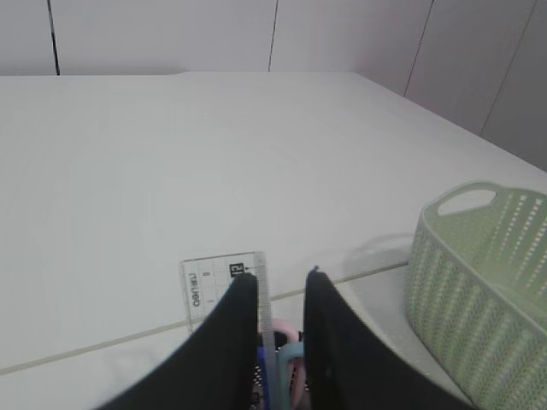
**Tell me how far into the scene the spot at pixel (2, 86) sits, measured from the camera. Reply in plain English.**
The depth is 63 centimetres.

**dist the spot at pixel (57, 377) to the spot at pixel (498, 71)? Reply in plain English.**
About 124 centimetres, straight-line.

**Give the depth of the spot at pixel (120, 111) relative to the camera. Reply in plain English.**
61 centimetres.

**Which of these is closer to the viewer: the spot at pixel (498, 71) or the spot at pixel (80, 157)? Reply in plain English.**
The spot at pixel (80, 157) is closer.

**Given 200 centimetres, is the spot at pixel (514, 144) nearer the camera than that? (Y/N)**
Y

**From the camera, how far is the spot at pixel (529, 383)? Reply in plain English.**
Looks like 23 centimetres.

